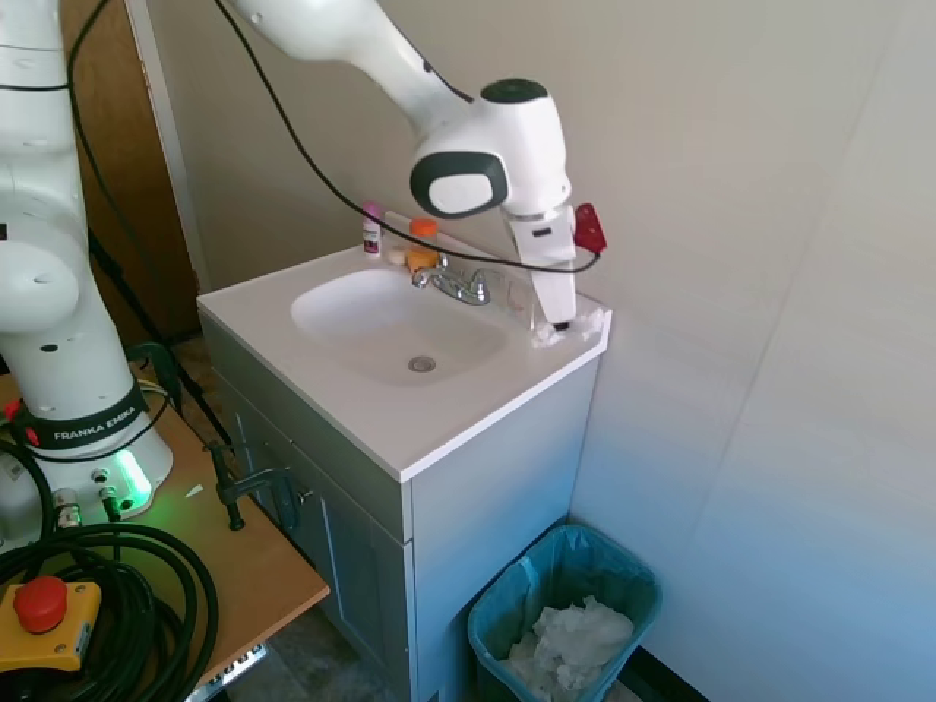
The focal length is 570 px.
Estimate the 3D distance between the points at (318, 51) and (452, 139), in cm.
15.5
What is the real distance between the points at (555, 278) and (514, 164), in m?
0.133
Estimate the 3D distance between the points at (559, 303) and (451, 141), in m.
0.217
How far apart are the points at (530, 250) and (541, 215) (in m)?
0.044
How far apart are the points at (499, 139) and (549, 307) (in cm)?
19.6
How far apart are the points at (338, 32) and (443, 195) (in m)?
0.184
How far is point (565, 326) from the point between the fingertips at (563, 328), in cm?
1.3
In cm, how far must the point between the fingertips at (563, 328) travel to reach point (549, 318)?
14.8
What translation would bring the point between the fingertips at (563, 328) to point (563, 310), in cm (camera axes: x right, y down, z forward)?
-2.5, -1.5, -15.0
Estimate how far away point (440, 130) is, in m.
0.638
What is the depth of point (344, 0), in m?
0.525
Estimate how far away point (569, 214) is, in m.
0.661
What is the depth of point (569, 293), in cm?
66.3
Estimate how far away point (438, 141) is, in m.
0.622
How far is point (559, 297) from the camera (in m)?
0.666
